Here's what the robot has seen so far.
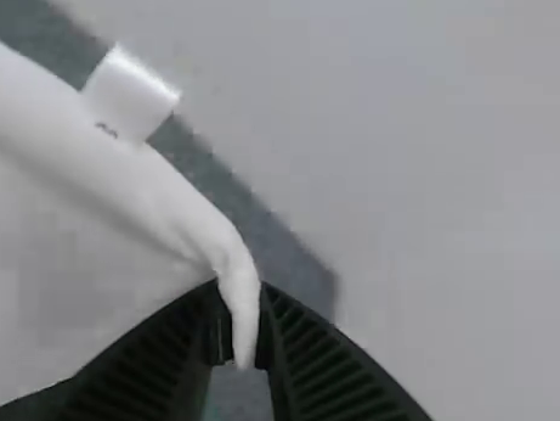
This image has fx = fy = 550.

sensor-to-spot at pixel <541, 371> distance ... 20.6 in
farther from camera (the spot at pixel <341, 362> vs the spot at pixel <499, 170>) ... The spot at pixel <499, 170>
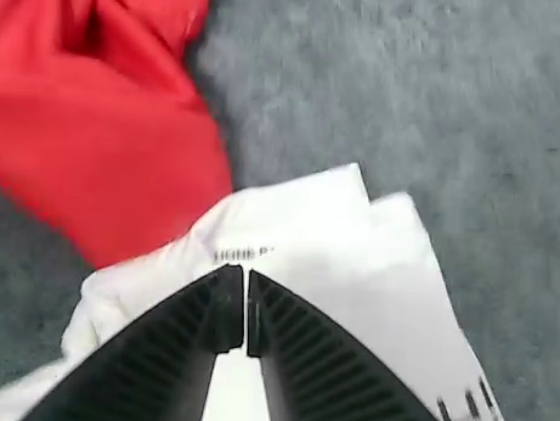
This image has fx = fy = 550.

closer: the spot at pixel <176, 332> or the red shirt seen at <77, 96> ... The spot at pixel <176, 332>
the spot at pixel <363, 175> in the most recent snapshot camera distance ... 7.6 in
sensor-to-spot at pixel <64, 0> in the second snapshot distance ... 6.2 in
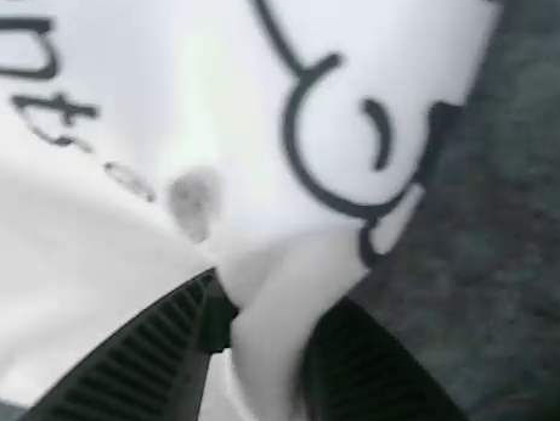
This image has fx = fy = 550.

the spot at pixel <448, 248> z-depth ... 5.5 in
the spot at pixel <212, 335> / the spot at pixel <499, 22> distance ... 3.5 in
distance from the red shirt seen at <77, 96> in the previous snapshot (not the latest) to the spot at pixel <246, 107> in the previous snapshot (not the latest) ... 2.2 in
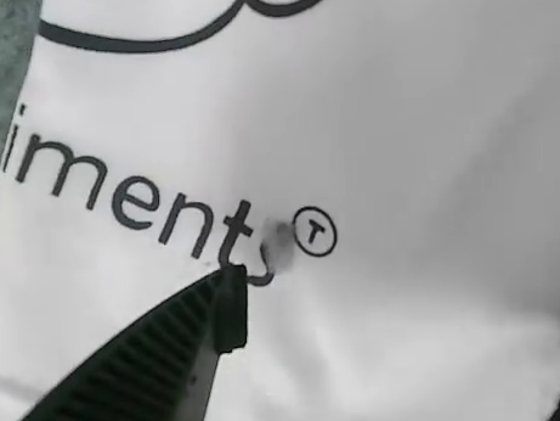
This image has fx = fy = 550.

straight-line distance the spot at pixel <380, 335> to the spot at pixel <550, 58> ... 3.3 in
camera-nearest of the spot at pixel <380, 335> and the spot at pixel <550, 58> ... The spot at pixel <550, 58>
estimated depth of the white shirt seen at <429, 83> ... 5.4 in
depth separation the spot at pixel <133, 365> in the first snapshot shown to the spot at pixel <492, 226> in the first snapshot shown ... 18.5 in
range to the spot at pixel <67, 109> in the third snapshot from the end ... 6.0 in
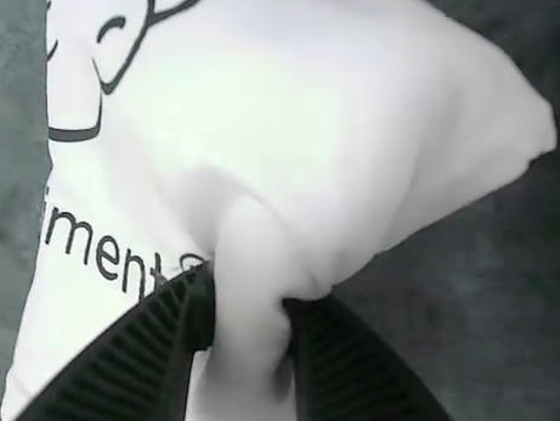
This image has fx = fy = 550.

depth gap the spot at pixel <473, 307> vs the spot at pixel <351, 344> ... 3.6 in
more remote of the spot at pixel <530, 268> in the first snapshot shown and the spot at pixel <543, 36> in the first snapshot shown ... The spot at pixel <530, 268> in the first snapshot shown
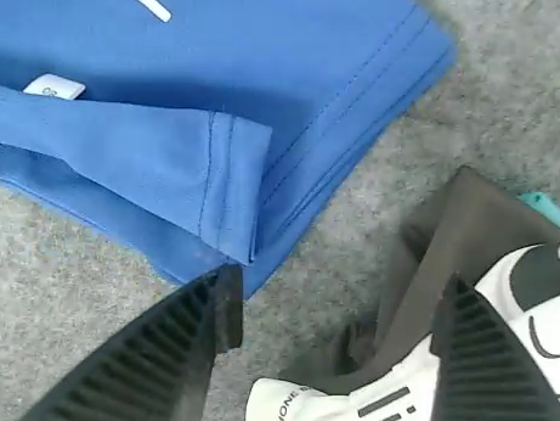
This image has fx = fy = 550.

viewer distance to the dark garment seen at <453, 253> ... 7.6 in
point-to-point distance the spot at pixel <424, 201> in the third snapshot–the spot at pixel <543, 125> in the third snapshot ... 1.2 in
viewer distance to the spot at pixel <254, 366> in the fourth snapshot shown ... 6.7 in
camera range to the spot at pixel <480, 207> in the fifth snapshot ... 7.8 in
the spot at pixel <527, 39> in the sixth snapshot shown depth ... 7.6 in
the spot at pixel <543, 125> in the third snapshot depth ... 4.9 in
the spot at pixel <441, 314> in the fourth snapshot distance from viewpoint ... 5.9 in
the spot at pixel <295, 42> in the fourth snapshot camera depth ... 5.7 in
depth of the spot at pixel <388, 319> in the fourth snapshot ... 6.1 in
